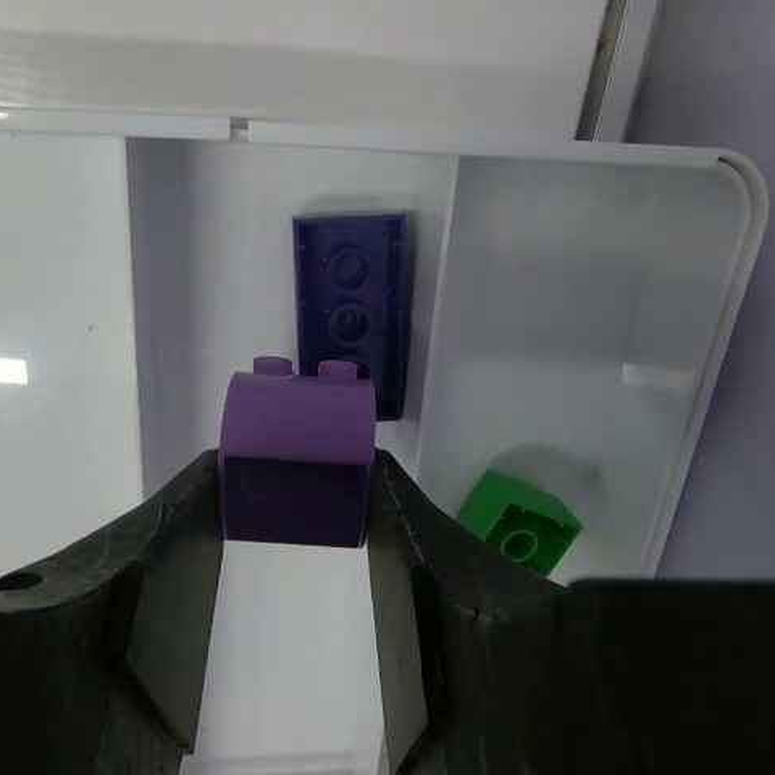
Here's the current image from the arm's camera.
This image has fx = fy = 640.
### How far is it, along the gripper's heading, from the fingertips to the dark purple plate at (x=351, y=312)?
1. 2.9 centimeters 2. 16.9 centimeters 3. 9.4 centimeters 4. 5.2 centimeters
4

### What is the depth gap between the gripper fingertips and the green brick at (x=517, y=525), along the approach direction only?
2.0 centimeters.

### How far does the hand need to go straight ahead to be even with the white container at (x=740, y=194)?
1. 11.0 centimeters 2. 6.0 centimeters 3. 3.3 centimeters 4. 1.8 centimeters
2

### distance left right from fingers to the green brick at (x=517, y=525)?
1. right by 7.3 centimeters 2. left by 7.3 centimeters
1

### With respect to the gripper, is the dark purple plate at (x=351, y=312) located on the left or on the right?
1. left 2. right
2

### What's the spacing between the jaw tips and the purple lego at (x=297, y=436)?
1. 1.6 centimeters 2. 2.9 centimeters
1

